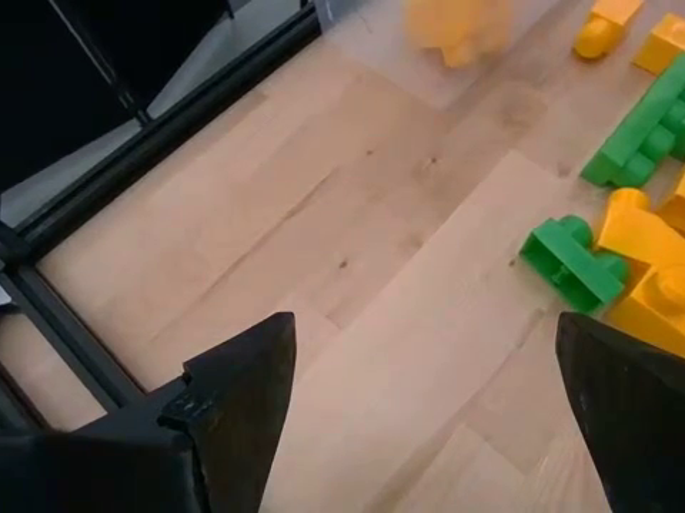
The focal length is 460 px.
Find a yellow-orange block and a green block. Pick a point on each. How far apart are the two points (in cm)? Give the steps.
Yellow-orange block: pixel (677, 36), depth ≈ 37.0 cm
Green block: pixel (582, 272), depth ≈ 28.3 cm
Gap in the image plane ≈ 22.3 cm
Depth gap = 37.0 − 28.3 = 8.7 cm
Total distance = √(gap in the image plane² + depth gap²) = √(22.3² + 8.7²) = 23.9 cm
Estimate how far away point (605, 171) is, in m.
0.329
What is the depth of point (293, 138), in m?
0.377
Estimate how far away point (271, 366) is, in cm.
9.0
